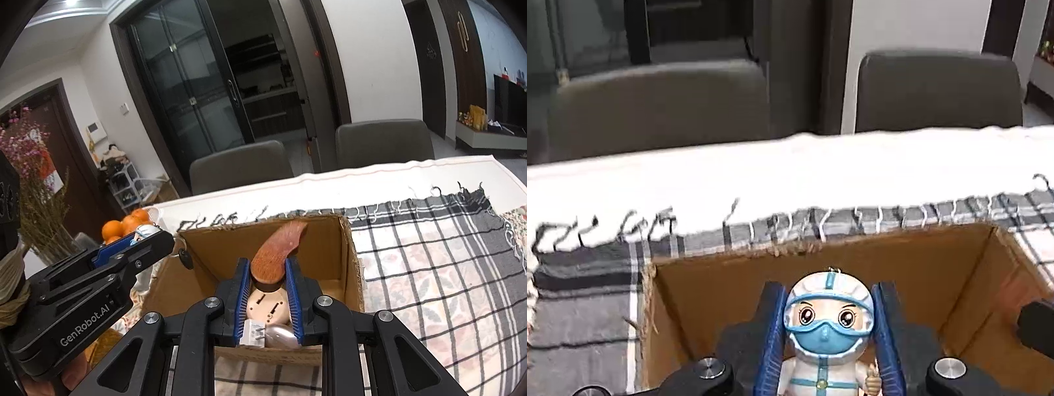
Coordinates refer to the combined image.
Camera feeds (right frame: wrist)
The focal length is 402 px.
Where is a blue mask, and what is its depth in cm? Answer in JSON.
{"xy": [824, 339], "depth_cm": 9.8}
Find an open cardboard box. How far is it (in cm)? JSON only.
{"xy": [703, 304], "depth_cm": 24.0}
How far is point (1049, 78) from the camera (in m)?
2.358
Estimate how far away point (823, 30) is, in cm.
142.2
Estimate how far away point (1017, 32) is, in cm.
265.5
